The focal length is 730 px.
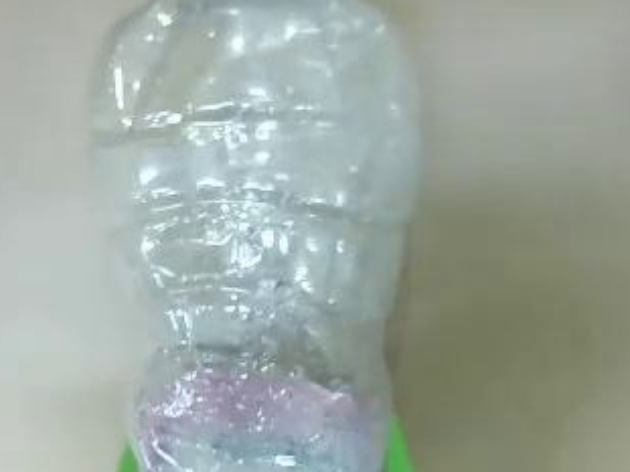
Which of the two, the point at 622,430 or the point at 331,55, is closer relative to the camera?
the point at 331,55

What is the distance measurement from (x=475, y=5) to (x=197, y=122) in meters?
0.061

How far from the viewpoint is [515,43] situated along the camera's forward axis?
0.138 meters

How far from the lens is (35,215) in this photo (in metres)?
0.154

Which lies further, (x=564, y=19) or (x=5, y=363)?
(x=5, y=363)

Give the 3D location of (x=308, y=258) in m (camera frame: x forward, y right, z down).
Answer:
(0.117, -0.001, 0.003)

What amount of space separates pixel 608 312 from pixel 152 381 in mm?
93

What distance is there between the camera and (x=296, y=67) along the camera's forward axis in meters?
0.114

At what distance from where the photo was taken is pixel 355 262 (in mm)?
120

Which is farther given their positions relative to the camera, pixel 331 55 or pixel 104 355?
pixel 104 355

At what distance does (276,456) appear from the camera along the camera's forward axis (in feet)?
0.359

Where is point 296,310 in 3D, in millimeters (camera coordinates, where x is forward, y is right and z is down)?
(116, -3, 12)

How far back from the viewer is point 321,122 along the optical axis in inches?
4.52

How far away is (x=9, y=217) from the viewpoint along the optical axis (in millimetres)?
155

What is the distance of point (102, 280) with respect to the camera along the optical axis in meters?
0.155

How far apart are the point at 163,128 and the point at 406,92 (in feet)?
0.136

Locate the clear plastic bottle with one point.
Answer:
[254, 276]
